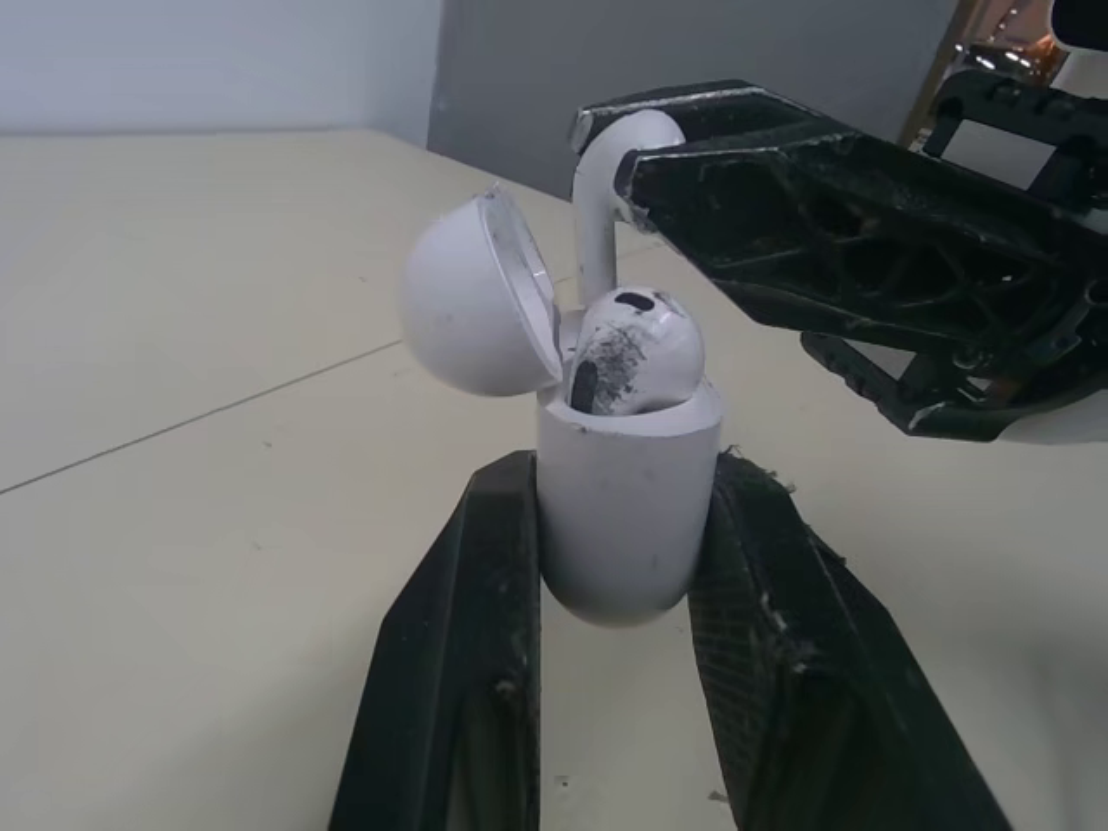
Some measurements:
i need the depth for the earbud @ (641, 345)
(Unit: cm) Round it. 7 centimeters
